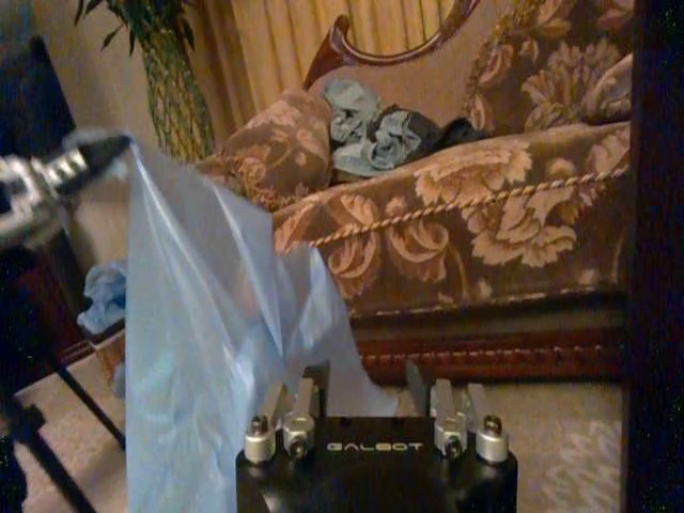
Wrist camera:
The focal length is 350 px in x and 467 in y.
1. The spot at (292, 126) — depth? Use mm. Leave out the unit.
1142
2. what depth is the spot at (620, 162) at
Use mm. Leave out the unit.
627
3. how far is the spot at (292, 126) from the spot at (494, 323) in real life
Use mm. Leave out the unit.
761
4. i need the depth for the spot at (494, 323)
Use mm. Leave out the unit.
838
